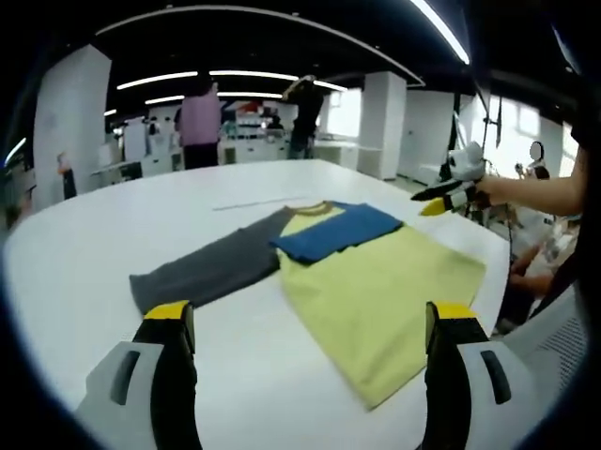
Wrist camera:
### What distance is the grey sleeve near (x=211, y=267) from the camera at? Answer in millimeters.
Approx. 276 mm

### quick check: the blue sleeve near (x=338, y=229) or pixel (x=439, y=99) closer to cam?
The blue sleeve near (x=338, y=229)

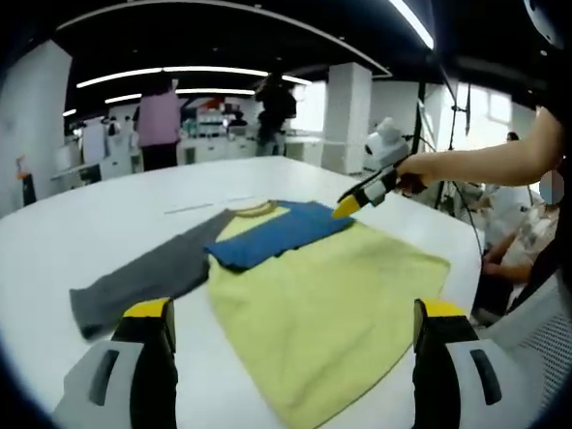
### What distance is the grey sleeve near (x=144, y=276) from the camera at? Answer in millimeters.
Approx. 243 mm

### quick check: the yellow shirt near (x=328, y=302) or pixel (x=333, y=341) closer to cam?
Pixel (x=333, y=341)

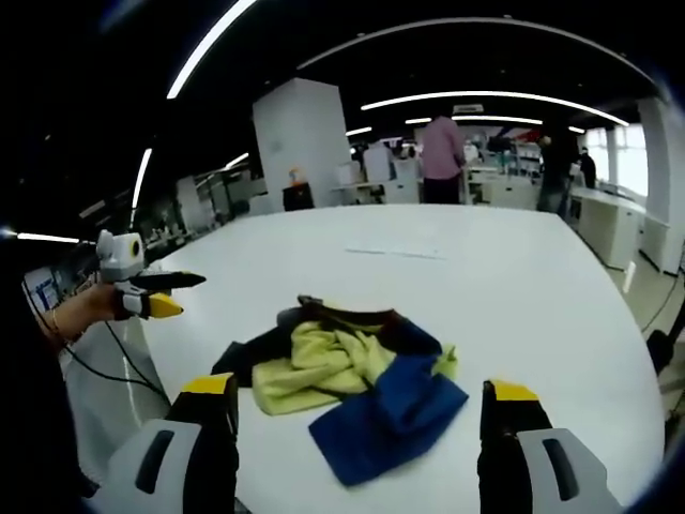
### What distance is the white table near (x=514, y=289) from the camera at? Answer in millimeters.
Approx. 346 mm

### quick check: pixel (x=206, y=237) or pixel (x=316, y=217) closer to cam?
Pixel (x=316, y=217)

